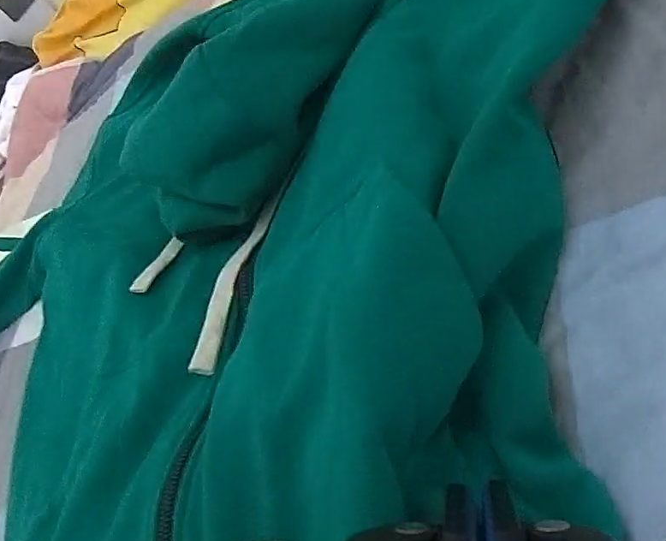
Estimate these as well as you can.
Q1. I need the depth offset of the point at 329,129 relative to the point at 431,270, please.
A1. 0.106 m

Q2. Where along the depth axis is the point at 32,432, counting from the camera?
A2. 0.421 m

Q3. Find the distance between the point at 609,410 and the camera.
A3. 0.190 m

Q4. When you look at this picture and think about how far things are from the camera, which would you say is nearer, the point at 389,240 or the point at 279,116?
A4. The point at 389,240

